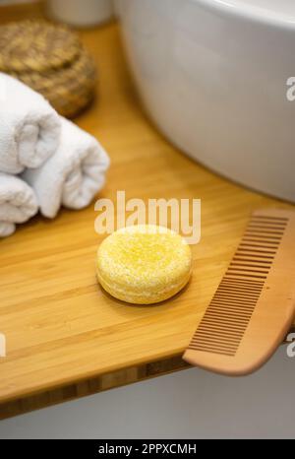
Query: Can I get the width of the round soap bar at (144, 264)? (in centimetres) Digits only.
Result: 6.5
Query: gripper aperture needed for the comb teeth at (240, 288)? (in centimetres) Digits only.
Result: 2.9
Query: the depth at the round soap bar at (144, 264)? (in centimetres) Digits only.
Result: 70.7
